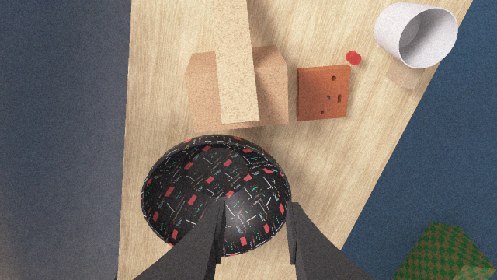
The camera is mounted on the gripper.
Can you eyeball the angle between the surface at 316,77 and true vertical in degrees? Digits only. 90
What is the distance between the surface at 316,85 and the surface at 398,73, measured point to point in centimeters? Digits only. 13
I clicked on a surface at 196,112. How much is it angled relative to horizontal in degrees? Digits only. 0
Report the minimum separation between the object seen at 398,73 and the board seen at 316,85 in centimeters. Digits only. 7
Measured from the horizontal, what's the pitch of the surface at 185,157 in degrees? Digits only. 38
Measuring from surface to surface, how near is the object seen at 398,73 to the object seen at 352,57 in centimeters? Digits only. 6
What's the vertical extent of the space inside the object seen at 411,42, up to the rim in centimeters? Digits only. 9
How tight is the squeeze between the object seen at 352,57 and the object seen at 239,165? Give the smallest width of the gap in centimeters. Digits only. 20
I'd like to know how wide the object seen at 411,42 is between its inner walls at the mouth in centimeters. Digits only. 8
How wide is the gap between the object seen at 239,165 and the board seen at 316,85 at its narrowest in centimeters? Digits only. 8
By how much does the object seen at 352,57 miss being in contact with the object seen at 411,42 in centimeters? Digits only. 3
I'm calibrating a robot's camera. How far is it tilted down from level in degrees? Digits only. 60
